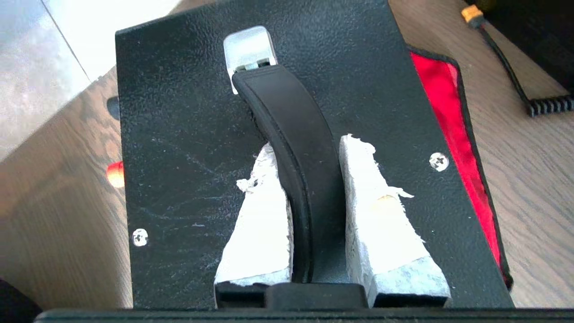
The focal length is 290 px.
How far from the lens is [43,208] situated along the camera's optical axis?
518 mm

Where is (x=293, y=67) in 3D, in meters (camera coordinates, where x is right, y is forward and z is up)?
(0.003, 0.147, 0.049)

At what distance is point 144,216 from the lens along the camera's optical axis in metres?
0.129

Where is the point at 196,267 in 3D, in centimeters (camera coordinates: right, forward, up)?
(-3.8, 12.3, -4.4)

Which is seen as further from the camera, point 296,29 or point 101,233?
point 101,233

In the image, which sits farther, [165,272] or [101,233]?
[101,233]

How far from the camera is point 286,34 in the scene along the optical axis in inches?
5.95

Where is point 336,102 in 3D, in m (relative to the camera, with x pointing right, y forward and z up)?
(0.023, 0.140, 0.029)

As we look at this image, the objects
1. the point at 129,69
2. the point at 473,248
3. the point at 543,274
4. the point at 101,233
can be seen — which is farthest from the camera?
the point at 101,233

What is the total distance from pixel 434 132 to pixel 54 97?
65.2 cm

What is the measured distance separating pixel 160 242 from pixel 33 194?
56.9cm

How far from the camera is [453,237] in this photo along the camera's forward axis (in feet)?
0.384

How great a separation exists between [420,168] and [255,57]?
0.088m

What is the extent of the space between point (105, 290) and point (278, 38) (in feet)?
1.727

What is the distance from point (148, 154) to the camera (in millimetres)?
137

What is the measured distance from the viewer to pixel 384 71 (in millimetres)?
142

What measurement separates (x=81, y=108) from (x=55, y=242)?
0.241m

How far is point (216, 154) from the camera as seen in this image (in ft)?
0.446

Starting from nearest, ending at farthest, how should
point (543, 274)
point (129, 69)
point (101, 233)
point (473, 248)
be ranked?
point (473, 248)
point (129, 69)
point (543, 274)
point (101, 233)

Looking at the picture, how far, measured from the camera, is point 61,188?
51.4 centimetres

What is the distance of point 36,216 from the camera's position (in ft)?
1.704

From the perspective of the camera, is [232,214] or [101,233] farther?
[101,233]

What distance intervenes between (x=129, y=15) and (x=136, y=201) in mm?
525
